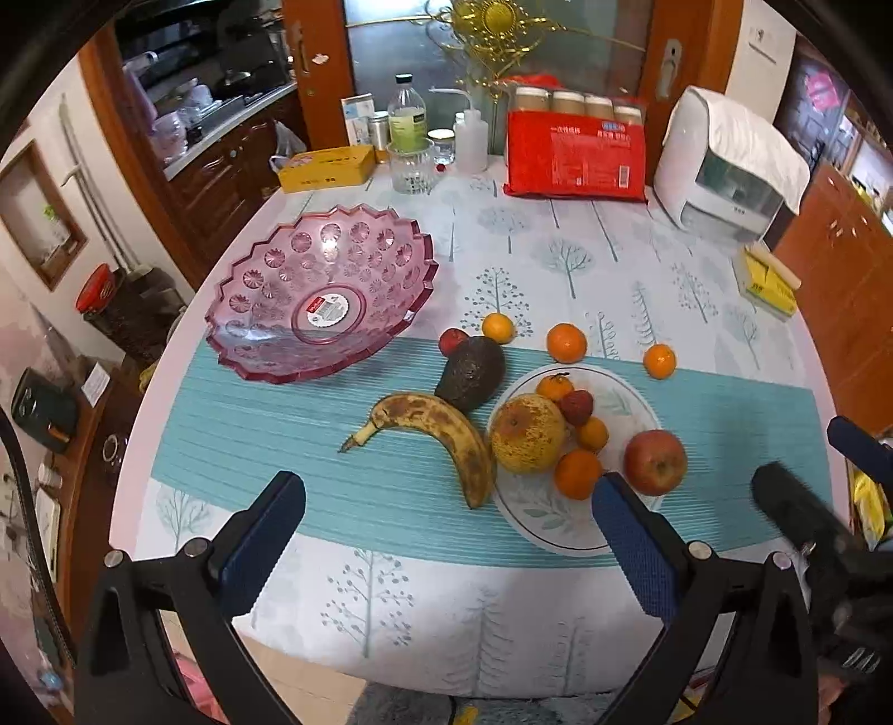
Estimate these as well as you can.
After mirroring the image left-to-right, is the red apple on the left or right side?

left

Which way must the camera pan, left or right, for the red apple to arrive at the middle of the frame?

right

